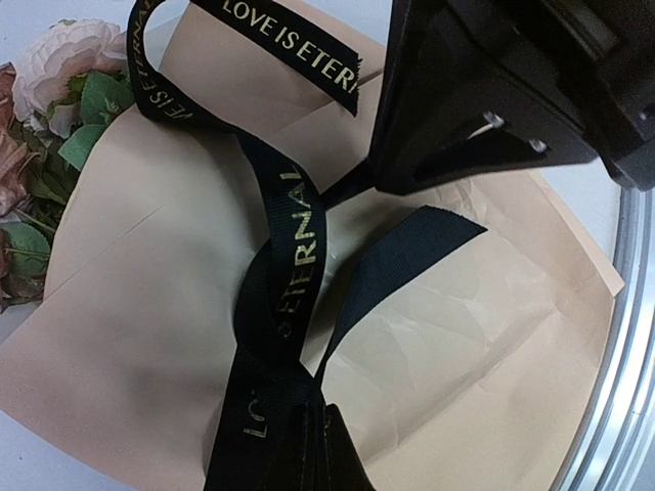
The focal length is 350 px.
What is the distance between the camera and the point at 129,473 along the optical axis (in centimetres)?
11.8

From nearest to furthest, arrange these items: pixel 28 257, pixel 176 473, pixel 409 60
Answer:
1. pixel 409 60
2. pixel 176 473
3. pixel 28 257

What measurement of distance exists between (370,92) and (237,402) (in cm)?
14.9

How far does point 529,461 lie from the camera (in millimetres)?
130

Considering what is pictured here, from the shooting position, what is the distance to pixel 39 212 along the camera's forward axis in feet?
0.487

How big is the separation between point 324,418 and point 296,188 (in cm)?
7.5

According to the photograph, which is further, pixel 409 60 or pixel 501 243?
pixel 501 243

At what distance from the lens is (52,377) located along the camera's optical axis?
0.373ft

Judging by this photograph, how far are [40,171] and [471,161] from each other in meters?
0.213

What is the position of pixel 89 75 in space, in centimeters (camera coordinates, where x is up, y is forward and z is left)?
(9.1, 15.0, 12.7)

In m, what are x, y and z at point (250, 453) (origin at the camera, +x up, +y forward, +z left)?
(-0.087, 0.121, 0.028)

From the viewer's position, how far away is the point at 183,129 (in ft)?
0.466

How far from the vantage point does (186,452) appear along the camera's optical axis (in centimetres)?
12.2

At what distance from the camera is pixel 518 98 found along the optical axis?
0.060 metres

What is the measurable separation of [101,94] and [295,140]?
11.4cm

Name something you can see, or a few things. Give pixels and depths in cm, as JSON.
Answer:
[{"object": "ribbon", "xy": [292, 236], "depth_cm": 11.9}]

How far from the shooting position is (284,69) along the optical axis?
0.161 meters
